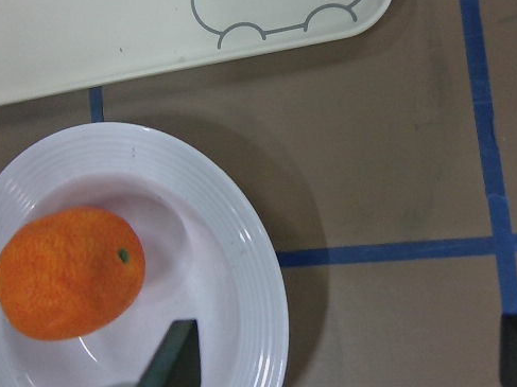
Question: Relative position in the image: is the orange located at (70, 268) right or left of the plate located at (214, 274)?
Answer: left

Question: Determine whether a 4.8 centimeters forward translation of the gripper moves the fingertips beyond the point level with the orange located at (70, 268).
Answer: No.

